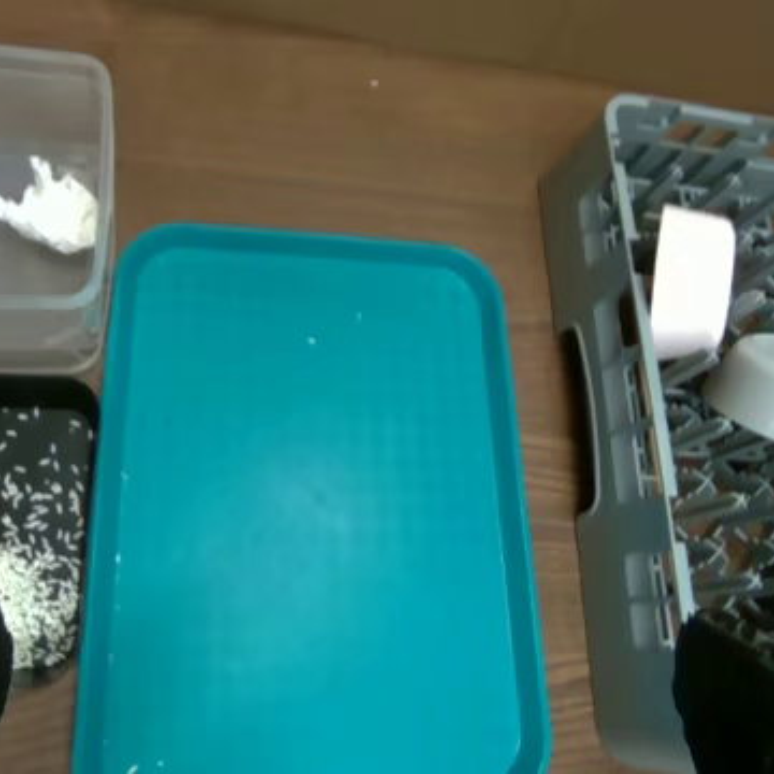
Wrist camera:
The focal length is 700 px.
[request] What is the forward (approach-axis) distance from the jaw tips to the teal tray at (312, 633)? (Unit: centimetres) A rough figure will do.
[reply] About 28 cm
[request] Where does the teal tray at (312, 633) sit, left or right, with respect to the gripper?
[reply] Left
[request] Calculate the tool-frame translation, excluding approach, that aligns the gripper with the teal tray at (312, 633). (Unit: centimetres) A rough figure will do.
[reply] Left by 2 cm, down by 28 cm
